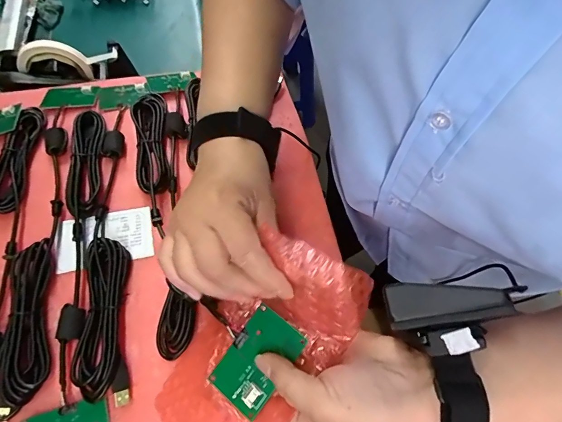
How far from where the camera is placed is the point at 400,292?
490mm

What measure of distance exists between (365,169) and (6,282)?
362 millimetres

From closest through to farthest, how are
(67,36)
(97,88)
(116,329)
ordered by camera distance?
1. (116,329)
2. (97,88)
3. (67,36)

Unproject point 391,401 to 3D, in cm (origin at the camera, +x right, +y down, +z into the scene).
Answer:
(6.4, 11.0, 21.1)

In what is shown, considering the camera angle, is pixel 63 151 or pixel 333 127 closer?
pixel 333 127

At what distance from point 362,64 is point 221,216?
12.4 cm

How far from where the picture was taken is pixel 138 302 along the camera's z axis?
37.0 centimetres

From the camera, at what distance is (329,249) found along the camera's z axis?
39.9 cm

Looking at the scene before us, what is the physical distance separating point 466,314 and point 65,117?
494mm

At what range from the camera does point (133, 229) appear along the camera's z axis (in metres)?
0.402

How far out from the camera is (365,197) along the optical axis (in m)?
0.309

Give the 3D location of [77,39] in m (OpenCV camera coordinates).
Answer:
(-0.395, -0.332, 0.705)

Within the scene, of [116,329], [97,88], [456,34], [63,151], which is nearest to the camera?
[456,34]

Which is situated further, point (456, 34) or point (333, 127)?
point (333, 127)

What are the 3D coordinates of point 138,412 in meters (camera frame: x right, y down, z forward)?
(-0.129, 0.183, 0.329)

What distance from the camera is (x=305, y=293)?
0.830 feet

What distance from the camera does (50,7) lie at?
70.8 centimetres

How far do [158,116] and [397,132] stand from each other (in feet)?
1.113

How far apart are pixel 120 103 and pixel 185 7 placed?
0.372 m

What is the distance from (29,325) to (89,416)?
0.332 ft

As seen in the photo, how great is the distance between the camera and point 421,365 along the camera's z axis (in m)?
0.228

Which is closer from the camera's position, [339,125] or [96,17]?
[339,125]

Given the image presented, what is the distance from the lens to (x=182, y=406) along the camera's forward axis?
27.6 centimetres
